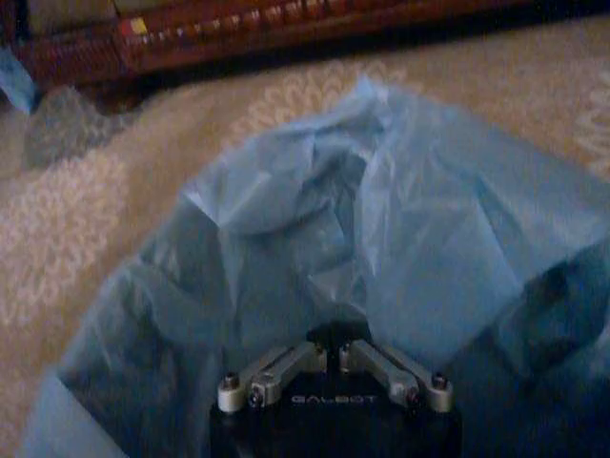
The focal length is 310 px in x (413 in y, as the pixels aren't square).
The distance between the camera and point x=356, y=28 comes out to 0.567 metres.
Point x=473, y=69 sits 0.574 metres from the camera.
The distance between the lens and point x=285, y=72 is 0.696 metres.
In this image, the depth of point x=208, y=94 is roughly 0.722 metres.
Point x=309, y=109 has a depth from the camera of 0.619 metres.
Along the camera's viewing axis, point x=275, y=114 is 0.631 metres out.
